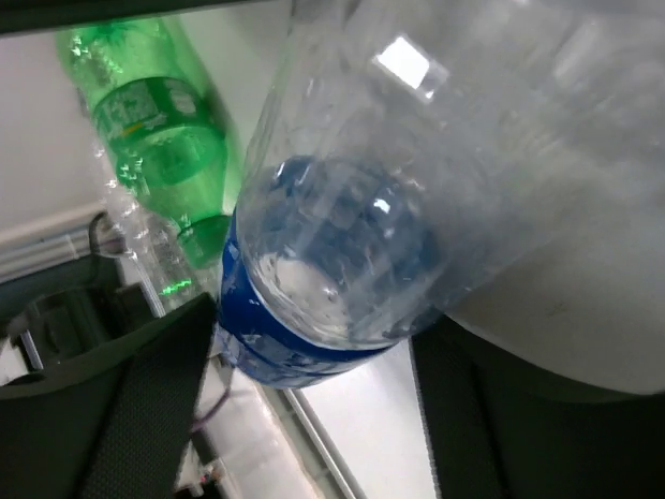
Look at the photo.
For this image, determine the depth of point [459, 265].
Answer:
~4.9 in.
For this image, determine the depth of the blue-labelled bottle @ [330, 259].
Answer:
~4.0 in.
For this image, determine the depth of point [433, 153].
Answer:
~4.6 in.
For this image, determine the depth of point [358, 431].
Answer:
~9.1 in.
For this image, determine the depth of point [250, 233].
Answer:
~4.3 in.
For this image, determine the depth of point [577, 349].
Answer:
~4.2 in.
